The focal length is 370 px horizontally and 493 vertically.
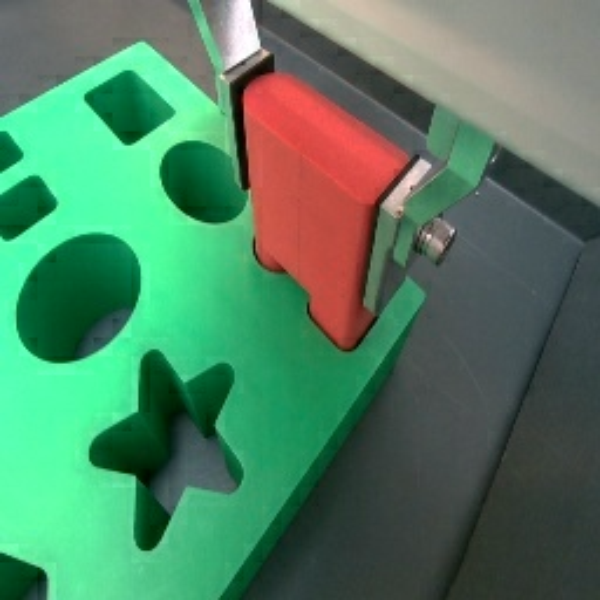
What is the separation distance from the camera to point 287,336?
15.8cm

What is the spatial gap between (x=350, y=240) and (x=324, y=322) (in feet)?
0.136

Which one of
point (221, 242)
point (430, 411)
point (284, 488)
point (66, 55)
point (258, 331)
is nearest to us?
point (284, 488)

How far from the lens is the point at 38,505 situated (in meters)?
0.125

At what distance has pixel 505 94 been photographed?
0.213 feet

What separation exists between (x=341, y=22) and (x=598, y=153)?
53mm

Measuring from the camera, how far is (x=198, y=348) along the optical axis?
154mm

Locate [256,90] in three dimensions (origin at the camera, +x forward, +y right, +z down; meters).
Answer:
(0.134, -0.013, -0.058)

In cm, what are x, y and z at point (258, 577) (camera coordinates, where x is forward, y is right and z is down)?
(16.4, -1.5, 9.4)

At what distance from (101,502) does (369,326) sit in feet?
0.371

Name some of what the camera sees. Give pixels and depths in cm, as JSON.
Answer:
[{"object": "star", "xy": [169, 434], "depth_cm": 18.7}, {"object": "square", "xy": [123, 99], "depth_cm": 24.6}]

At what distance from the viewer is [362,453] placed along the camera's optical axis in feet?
0.620

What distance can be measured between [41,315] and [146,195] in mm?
68

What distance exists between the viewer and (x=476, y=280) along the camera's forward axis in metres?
0.239

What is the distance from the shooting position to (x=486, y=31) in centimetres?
6.2

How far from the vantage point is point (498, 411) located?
0.201 m

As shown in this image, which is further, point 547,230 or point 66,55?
point 66,55

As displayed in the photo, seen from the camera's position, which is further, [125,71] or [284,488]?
[125,71]
